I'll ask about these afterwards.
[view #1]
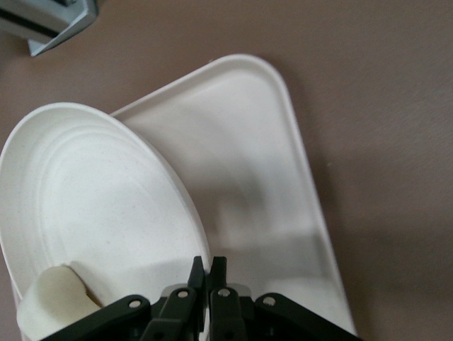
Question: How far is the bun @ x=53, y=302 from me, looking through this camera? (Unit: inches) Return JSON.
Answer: {"value_in": 7.4}

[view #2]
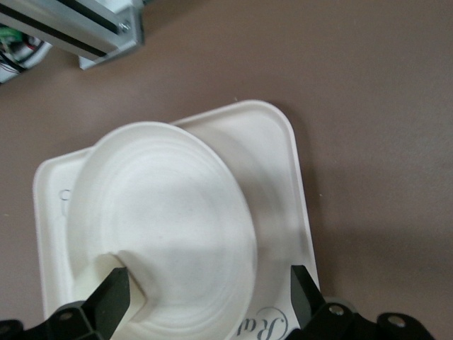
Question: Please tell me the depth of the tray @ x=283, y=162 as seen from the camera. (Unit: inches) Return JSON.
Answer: {"value_in": 7.8}

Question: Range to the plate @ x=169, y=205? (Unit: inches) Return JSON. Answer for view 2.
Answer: {"value_in": 9.2}

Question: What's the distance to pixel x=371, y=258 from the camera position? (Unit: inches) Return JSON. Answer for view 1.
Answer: {"value_in": 5.6}

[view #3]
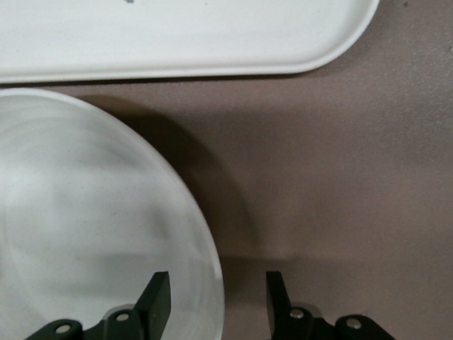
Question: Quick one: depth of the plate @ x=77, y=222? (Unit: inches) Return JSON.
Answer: {"value_in": 7.3}

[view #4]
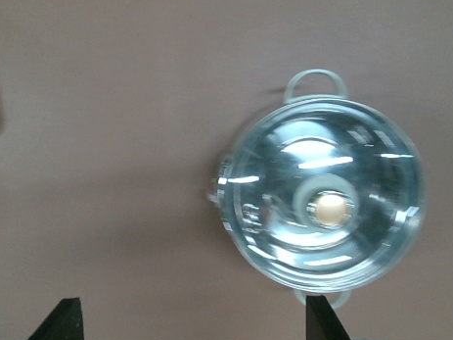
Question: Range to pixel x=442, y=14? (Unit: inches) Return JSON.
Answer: {"value_in": 21.3}

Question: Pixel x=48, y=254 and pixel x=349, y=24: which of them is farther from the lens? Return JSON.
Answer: {"value": "pixel x=48, y=254"}

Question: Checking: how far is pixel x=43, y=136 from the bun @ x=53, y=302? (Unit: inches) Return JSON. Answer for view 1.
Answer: {"value_in": 4.5}

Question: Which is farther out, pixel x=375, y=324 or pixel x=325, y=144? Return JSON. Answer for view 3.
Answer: {"value": "pixel x=325, y=144"}

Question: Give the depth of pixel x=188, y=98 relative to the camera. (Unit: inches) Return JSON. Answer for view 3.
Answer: {"value_in": 6.2}

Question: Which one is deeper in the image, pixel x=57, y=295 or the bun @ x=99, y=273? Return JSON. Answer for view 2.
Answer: {"value": "pixel x=57, y=295"}

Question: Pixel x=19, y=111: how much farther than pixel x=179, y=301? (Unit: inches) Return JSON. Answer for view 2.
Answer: {"value_in": 4.2}

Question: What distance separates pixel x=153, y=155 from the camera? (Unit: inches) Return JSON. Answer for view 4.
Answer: {"value_in": 23.7}

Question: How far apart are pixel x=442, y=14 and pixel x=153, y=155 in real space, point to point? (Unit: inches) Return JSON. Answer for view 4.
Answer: {"value_in": 18.7}

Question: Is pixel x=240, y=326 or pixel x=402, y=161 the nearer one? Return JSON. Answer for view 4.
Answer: {"value": "pixel x=402, y=161"}

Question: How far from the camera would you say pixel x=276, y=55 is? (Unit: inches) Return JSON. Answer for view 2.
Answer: {"value_in": 7.9}

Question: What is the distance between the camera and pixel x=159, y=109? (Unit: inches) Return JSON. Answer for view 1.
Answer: {"value_in": 7.5}

